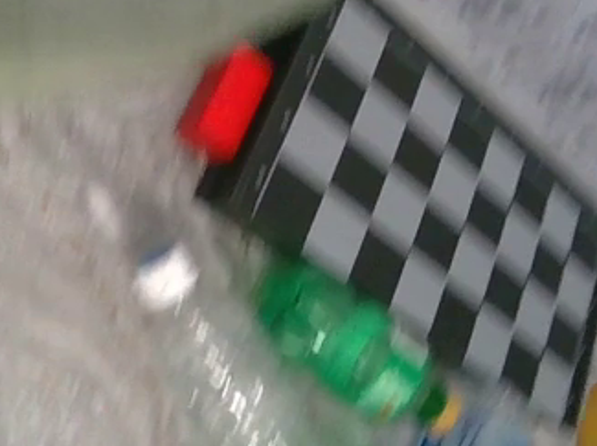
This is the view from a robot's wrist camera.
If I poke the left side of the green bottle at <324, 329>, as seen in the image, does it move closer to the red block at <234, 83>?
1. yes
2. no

2. no

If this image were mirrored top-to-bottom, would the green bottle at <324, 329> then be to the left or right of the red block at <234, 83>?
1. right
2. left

1. right

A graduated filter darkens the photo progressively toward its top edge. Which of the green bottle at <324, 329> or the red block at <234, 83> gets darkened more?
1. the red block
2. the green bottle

1. the red block

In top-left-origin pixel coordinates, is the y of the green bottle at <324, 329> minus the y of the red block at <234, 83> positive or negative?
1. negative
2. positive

2. positive

